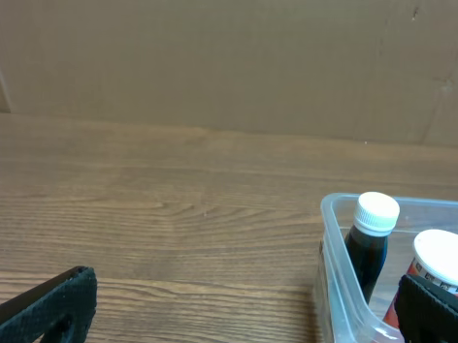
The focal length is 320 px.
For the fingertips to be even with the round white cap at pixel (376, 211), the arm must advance 11.6 centimeters.
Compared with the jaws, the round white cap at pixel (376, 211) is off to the right.
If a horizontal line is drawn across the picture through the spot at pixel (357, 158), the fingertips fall below it.
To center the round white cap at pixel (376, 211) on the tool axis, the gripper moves 9.3 centimeters right and 4.9 centimeters down.
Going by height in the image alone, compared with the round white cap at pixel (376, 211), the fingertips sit lower.
